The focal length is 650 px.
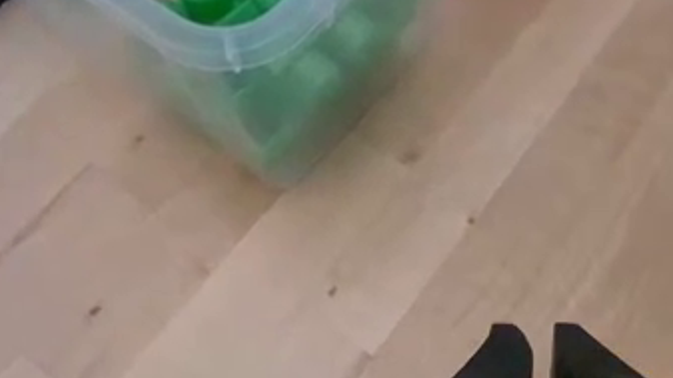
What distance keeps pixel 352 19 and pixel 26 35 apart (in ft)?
0.72

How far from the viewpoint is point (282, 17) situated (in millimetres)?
231

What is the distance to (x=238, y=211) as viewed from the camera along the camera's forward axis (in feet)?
1.19

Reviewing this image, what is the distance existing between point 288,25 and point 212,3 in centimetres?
16.2

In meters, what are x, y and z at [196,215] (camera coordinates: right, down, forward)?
(-0.072, 0.015, 0.364)

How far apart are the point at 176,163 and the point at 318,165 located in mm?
77

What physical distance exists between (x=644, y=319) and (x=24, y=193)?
0.34 metres

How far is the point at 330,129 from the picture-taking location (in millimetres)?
358

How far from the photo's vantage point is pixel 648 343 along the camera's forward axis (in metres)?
0.31

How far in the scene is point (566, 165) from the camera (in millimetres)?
363

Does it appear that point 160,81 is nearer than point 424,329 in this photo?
No

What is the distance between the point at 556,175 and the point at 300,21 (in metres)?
0.19

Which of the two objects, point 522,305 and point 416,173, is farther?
point 416,173

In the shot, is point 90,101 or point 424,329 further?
point 90,101

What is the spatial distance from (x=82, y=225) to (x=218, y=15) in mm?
134

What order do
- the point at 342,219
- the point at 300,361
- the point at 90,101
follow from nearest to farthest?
the point at 300,361
the point at 342,219
the point at 90,101

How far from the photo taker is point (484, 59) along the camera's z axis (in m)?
0.40

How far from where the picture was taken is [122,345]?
0.34m

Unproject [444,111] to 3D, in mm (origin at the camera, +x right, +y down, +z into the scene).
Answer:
(64, -46, 384)

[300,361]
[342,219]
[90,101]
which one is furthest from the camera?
[90,101]

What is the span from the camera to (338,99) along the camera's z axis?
34.4 centimetres

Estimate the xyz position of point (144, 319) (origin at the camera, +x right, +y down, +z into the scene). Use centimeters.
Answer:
(-9.4, 6.6, 34.0)

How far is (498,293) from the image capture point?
1.086 ft
